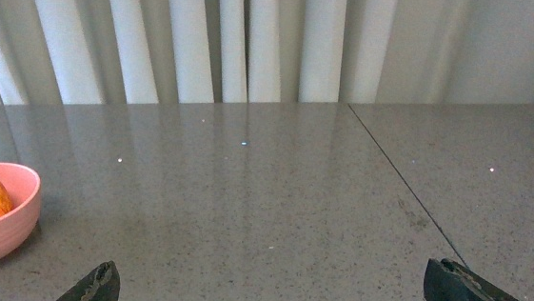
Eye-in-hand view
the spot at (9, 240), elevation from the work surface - 2.9 centimeters
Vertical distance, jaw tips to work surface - 15.9 centimeters
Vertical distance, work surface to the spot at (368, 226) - 0.0 centimeters
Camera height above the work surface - 22.9 centimeters
